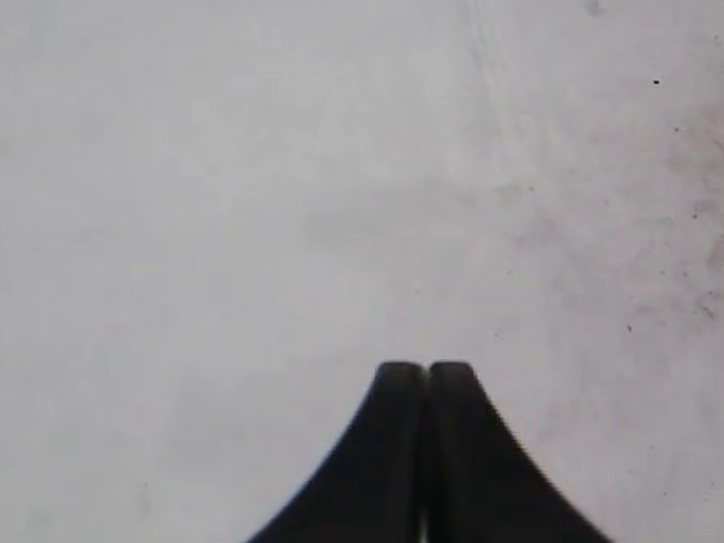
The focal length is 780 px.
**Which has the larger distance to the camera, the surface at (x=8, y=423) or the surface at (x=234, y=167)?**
My answer is the surface at (x=234, y=167).

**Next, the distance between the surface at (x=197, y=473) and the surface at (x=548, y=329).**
Estimated: 12 cm.

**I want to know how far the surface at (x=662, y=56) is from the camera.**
About 33 cm.

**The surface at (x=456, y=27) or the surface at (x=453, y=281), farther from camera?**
The more distant is the surface at (x=456, y=27).

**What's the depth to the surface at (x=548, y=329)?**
About 26 cm.

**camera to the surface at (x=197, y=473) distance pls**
Roughly 24 cm.

